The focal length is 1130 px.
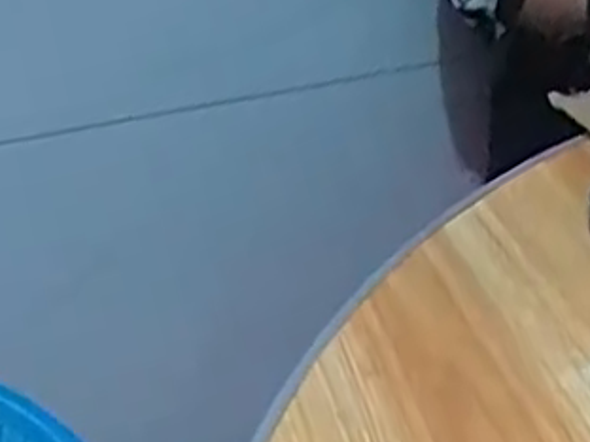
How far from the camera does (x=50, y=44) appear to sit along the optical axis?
0.951 m

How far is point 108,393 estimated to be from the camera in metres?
1.196

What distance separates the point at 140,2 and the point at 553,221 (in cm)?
47.2

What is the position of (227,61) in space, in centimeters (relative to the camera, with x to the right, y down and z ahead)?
(-6.3, -15.1, 105.8)

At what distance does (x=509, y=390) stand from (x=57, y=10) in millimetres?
566

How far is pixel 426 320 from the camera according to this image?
513 mm

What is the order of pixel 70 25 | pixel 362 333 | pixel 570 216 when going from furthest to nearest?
pixel 70 25
pixel 570 216
pixel 362 333

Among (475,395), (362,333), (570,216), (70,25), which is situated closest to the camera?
(475,395)

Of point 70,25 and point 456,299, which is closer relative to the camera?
point 456,299

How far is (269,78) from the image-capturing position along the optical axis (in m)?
1.083

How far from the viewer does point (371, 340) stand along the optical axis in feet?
1.674

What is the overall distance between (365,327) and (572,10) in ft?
1.763

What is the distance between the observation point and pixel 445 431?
1.492ft

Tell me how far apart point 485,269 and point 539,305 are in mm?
37

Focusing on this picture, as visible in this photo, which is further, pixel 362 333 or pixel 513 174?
pixel 513 174

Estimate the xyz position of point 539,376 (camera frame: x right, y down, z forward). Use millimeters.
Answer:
(104, 66, 486)

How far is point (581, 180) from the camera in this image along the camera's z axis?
63.4cm

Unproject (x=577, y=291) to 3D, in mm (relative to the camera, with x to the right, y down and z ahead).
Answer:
(134, 33, 543)

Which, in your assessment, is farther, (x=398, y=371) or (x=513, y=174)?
(x=513, y=174)

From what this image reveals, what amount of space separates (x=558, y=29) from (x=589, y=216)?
0.424 metres

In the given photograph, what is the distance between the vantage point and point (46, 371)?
1.149 metres

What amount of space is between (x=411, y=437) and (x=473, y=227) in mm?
164

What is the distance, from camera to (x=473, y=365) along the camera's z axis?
19.05 inches
